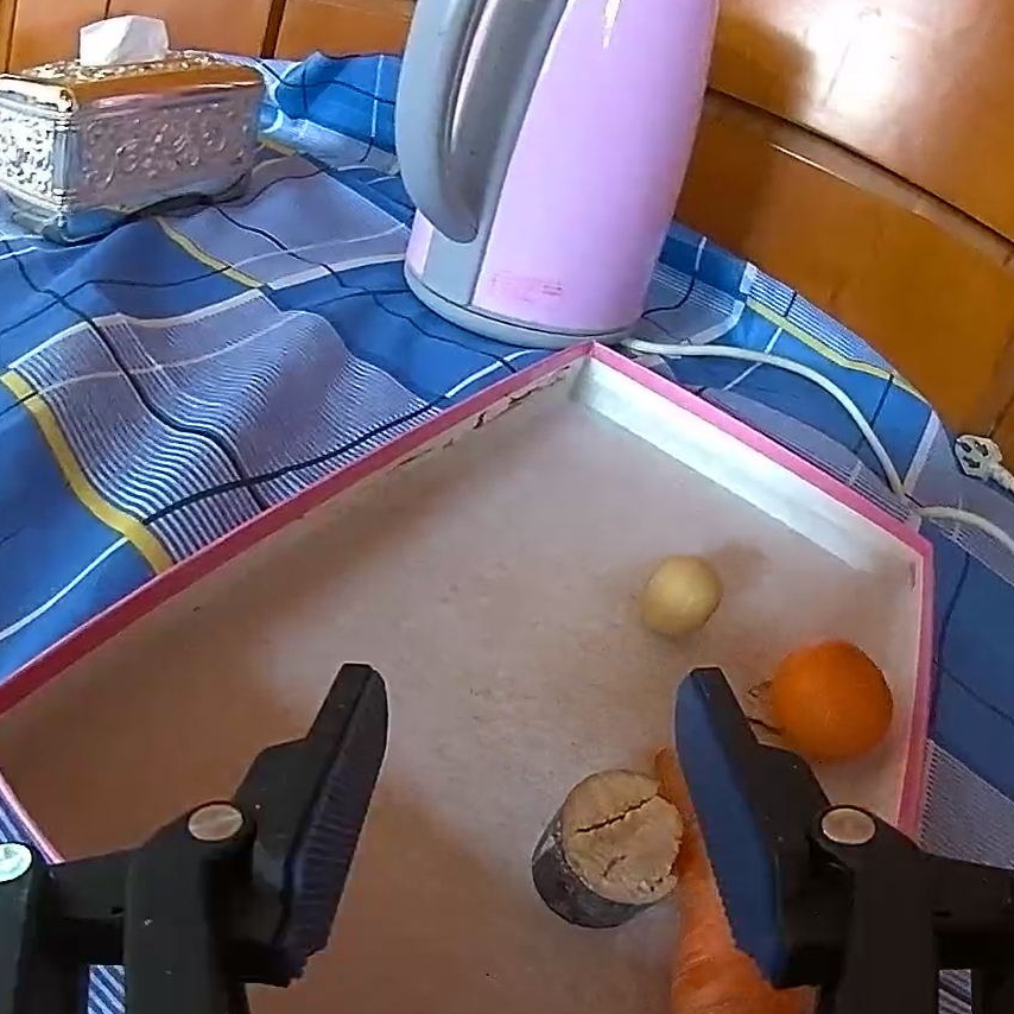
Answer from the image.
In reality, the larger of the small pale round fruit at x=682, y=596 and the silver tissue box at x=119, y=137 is the silver tissue box.
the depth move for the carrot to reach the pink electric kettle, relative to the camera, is farther
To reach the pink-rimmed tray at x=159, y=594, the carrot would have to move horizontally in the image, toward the left.
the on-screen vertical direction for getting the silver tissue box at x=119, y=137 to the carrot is down
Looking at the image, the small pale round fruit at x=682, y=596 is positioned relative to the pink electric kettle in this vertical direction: down.
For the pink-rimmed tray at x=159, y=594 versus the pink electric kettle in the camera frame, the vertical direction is down.
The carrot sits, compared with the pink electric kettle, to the right in the photo.
